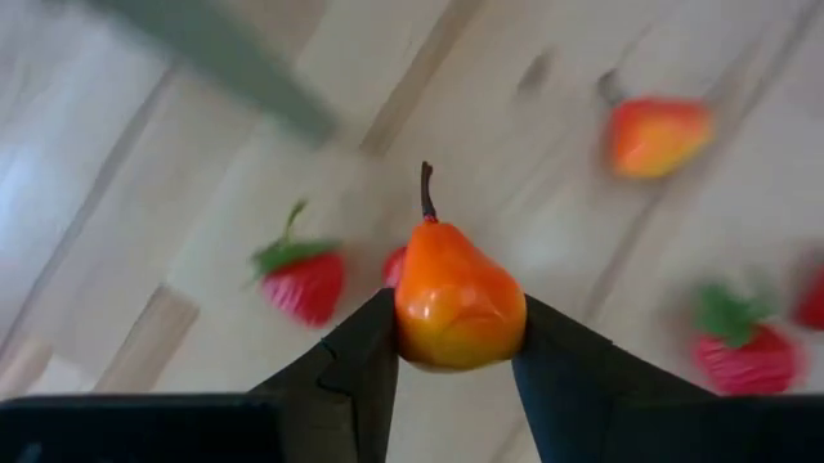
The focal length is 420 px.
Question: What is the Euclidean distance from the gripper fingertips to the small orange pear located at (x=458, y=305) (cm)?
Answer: I'd put it at 2.5 centimeters.

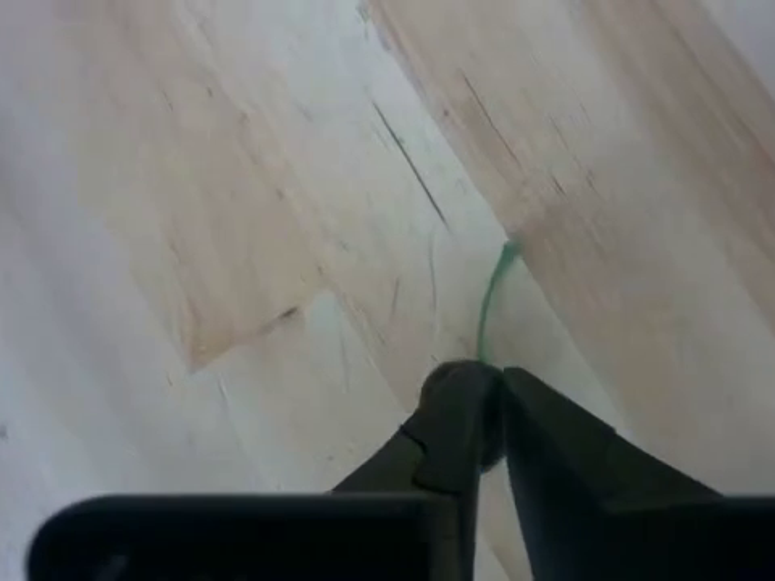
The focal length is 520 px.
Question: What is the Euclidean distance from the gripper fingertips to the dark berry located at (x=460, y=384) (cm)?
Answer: I'd put it at 1.7 centimeters.

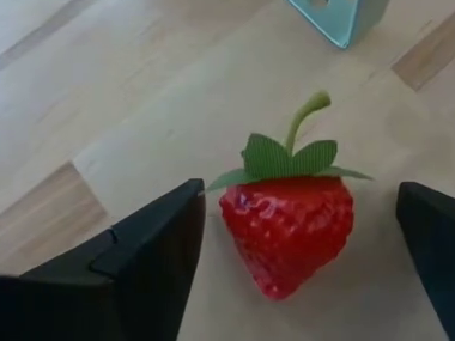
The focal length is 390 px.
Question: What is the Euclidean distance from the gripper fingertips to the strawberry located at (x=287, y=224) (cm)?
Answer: I'd put it at 2.7 centimeters.

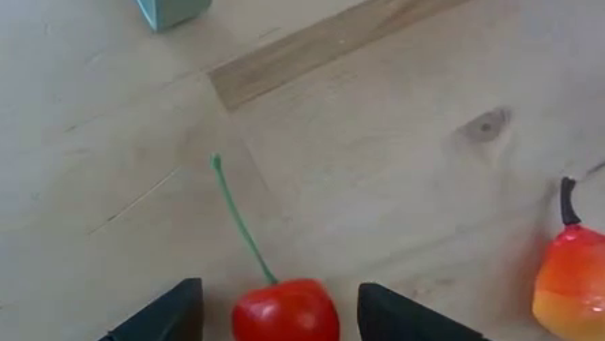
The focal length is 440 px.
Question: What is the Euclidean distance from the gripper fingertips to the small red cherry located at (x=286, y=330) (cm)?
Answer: I'd put it at 1.6 centimeters.

